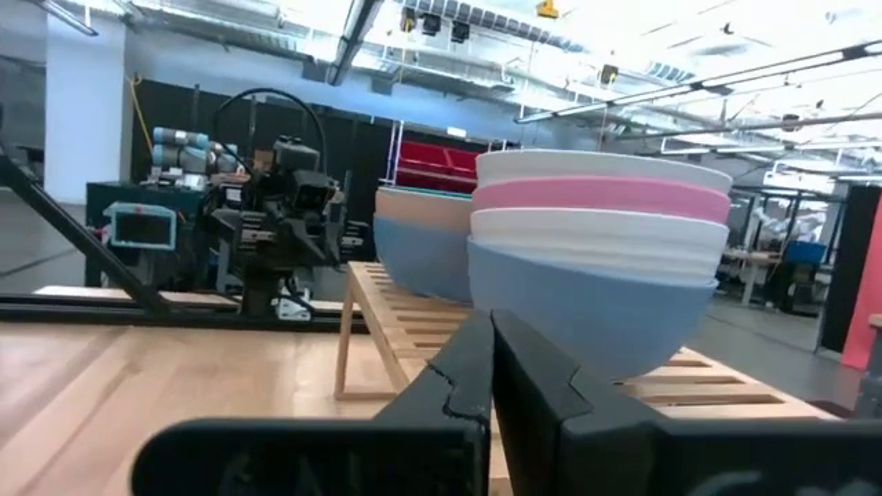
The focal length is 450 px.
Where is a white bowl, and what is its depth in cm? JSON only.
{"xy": [513, 164], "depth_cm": 23.7}
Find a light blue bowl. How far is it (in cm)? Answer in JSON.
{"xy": [620, 321], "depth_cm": 21.5}
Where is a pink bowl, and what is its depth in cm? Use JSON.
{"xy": [580, 192], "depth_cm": 21.2}
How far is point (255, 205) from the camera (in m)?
0.679
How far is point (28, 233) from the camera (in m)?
4.308
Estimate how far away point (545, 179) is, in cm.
22.1
